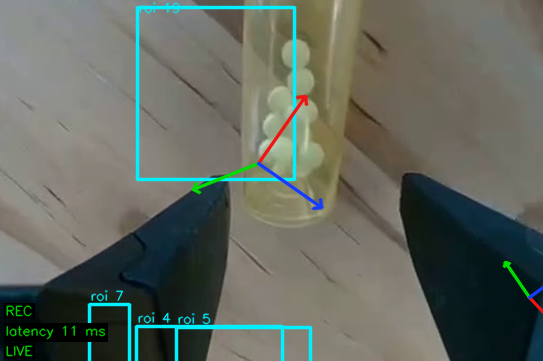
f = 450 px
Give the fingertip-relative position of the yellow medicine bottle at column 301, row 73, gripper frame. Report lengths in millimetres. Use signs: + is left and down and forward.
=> (6, -28, 4)
